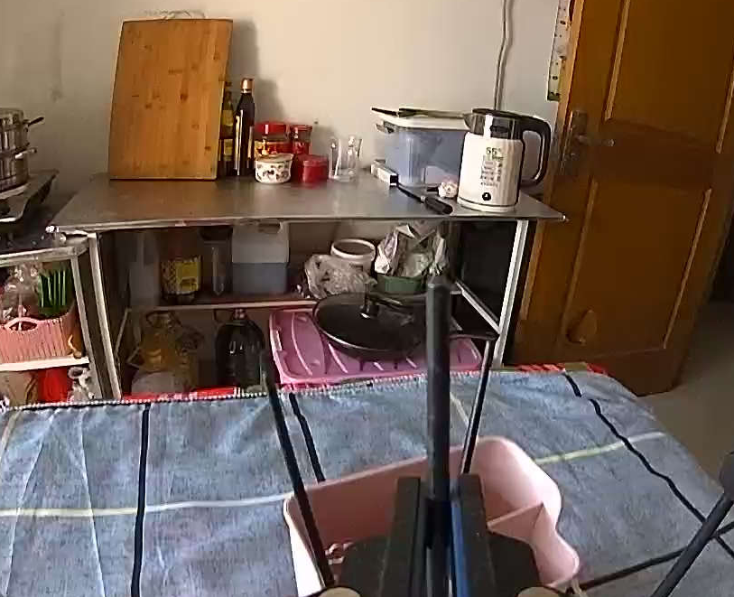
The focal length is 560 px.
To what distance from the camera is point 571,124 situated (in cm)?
133.7

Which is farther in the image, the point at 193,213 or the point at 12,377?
the point at 12,377

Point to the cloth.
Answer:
(82, 541)

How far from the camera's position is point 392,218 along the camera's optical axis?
1.202m

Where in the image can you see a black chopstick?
(436,396)

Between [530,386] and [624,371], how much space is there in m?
1.366

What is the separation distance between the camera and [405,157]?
1.436 meters

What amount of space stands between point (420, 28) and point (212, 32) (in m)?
0.584

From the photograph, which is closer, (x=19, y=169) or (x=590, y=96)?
(x=19, y=169)

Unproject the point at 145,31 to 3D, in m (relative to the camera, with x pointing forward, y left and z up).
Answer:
(1.271, 0.599, 0.711)

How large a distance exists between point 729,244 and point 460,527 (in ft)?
11.180

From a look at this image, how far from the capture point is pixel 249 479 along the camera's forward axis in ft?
1.520

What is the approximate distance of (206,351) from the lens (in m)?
1.626

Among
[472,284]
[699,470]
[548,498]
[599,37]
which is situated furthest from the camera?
[472,284]

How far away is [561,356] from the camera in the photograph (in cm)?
166.6

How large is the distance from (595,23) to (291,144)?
87.3 cm

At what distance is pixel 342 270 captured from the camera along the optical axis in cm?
155.1

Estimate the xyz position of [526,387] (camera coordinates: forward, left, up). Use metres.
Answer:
(0.621, -0.185, -0.102)

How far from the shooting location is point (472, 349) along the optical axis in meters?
1.464
